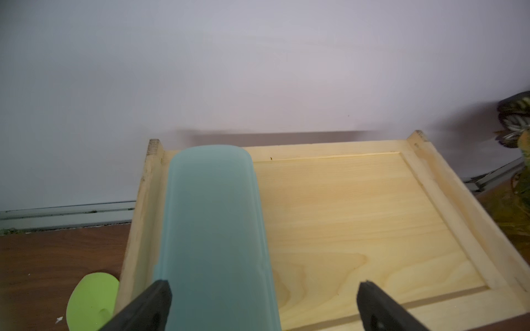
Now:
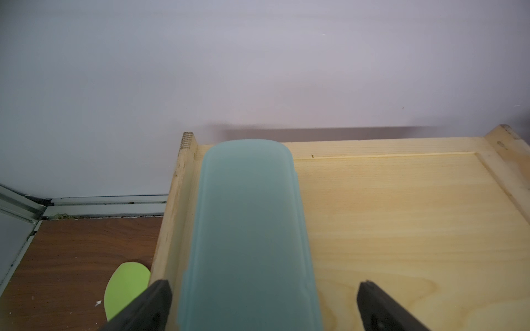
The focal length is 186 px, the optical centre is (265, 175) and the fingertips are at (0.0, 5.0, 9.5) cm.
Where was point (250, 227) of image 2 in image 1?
[214, 222]
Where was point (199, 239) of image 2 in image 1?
[170, 234]
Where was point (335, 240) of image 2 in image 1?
[288, 228]
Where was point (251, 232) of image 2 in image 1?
[215, 226]
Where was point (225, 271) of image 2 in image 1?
[193, 260]
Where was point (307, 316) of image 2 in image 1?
[263, 288]
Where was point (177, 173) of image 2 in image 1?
[144, 178]
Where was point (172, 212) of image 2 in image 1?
[141, 213]
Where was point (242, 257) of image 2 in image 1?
[207, 247]
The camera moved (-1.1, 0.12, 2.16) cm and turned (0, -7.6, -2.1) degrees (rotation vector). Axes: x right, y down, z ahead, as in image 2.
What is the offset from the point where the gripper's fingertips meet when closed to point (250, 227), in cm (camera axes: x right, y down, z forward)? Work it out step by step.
Match in image 1: (214, 222)
Lens distortion: small
Corrected for the turn = (214, 222) rotated by (0, 7.6, 2.1) degrees = (238, 219)
Shift in x = 238 - 250 = -12 px
Pixels from centre = 238 - 265 = -27 px
Depth = (focal length * move right - pixels from centre * move ahead) / shift = (186 * (-1.1) - (-27) * 2.16) / (-12) = (-204.6 - (-58.32)) / (-12) = -146.28 / (-12) = 12.2 cm
Right of the camera ~ -1.0 cm
Down from the camera ~ 3.2 cm
From the fingertips = (right, down, depth) - fingertips = (-1.0, 3.2, 12.2) - (0.0, 5.0, 9.5) = (-1.0, -1.8, 2.7) cm
If I closed now, would that point be between the fingertips? no
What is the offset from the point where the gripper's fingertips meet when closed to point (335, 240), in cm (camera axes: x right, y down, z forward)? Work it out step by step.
Match in image 1: (288, 228)
Lens distortion: small
Corrected for the turn = (288, 228) rotated by (0, 7.6, 2.1) degrees = (312, 231)
Shift in x = 312 - 335 = -23 px
Pixels from centre = 312 - 265 = 47 px
Depth = (focal length * move right - pixels from centre * move ahead) / shift = (186 * (-1.1) - 47 * 2.16) / (-23) = (-204.6 - 101.52) / (-23) = -306.12 / (-23) = 13.3 cm
Right of the camera ~ 5.0 cm
Down from the camera ~ 4.3 cm
From the fingertips = (right, down, depth) - fingertips = (5.0, 4.3, 13.3) - (0.0, 5.0, 9.5) = (5.0, -0.7, 3.8) cm
If I closed now, would that point be between the fingertips? no
